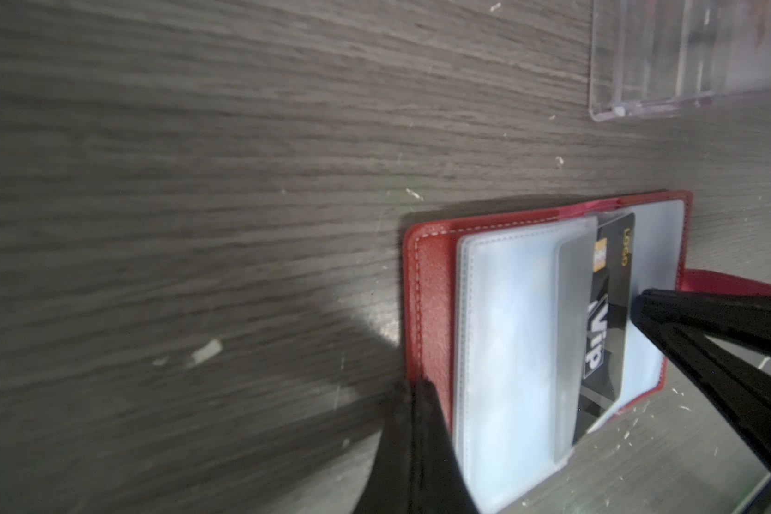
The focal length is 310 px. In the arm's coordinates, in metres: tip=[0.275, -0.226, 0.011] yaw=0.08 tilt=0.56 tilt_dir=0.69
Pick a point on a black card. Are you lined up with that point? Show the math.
Black card: at (613, 247)
Spot straight below the gripper: (399, 399)
Error right in the picture ≈ 0.090 m
Error up in the picture ≈ 0.038 m
Picture right, in the arm's axes = (cos(yaw), sin(yaw)) = (cos(0.08), sin(0.08)) = (0.997, 0.080)
Picture up, in the arm's axes = (-sin(yaw), cos(yaw)) = (-0.080, 0.997)
Move = error right × picture right + error up × picture up = 0.090 × (0.997, 0.080) + 0.038 × (-0.080, 0.997) = (0.087, 0.045) m
New position = tip + move = (0.275, -0.226) + (0.087, 0.045) = (0.362, -0.181) m
Length of the move = √(0.087² + 0.045²) = 0.098 m
Lined up (within 0.02 m)? 0.098 ≥ 0.02, so no
